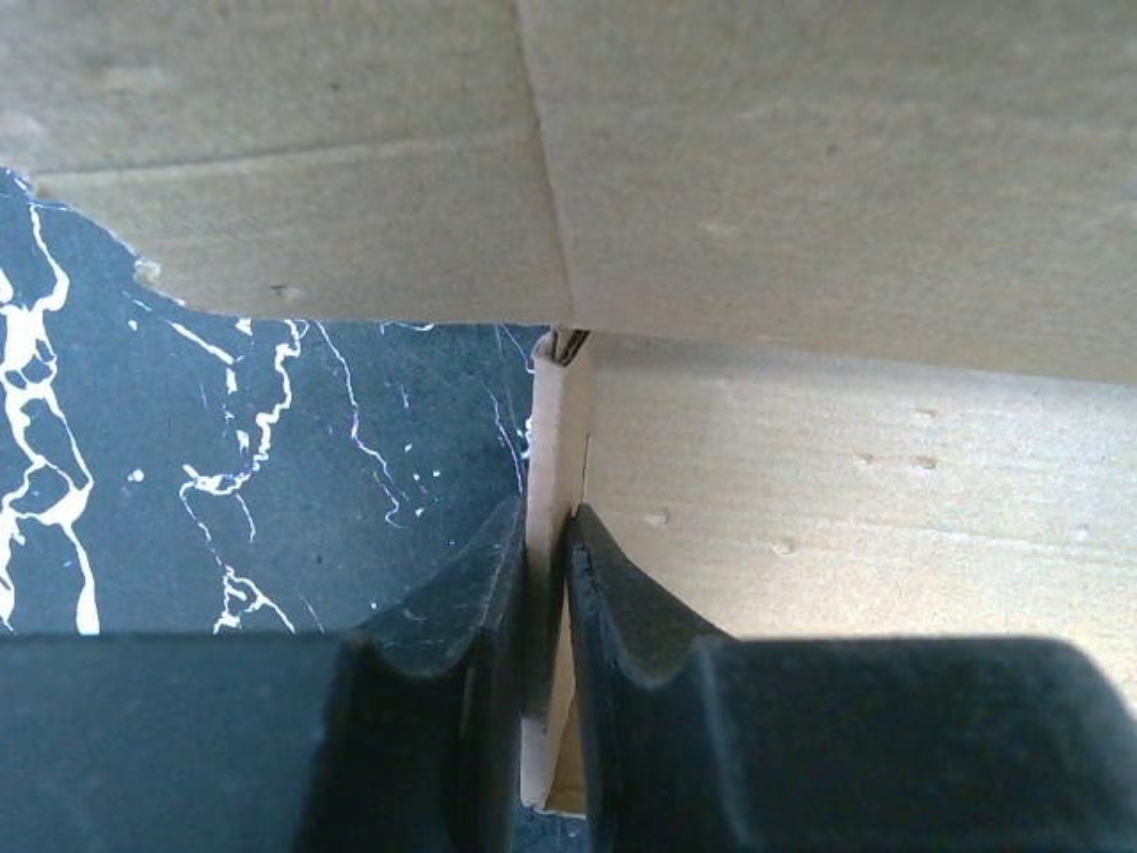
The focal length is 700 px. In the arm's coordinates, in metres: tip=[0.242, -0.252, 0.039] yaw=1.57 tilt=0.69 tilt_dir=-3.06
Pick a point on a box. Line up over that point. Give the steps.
Box: pixel (811, 212)
Where the gripper would land: (547, 519)
Error right in the picture ~ 0.033 m
Error up in the picture ~ 0.055 m
Picture right, in the arm's axes = (cos(yaw), sin(yaw)) = (cos(1.57), sin(1.57)) = (0.001, 1.000)
Picture up, in the arm's axes = (-sin(yaw), cos(yaw)) = (-1.000, 0.001)
Move = error right * picture right + error up * picture up = 0.033 * (0.001, 1.000) + 0.055 * (-1.000, 0.001) = (-0.055, 0.033) m
Target = tip + move = (0.242, -0.252) + (-0.055, 0.033) = (0.187, -0.219) m
Length of the move = sqrt((-0.055)**2 + 0.033**2) = 0.064 m
Lined up already (within 0.02 m)? 0.064 >= 0.02, so no
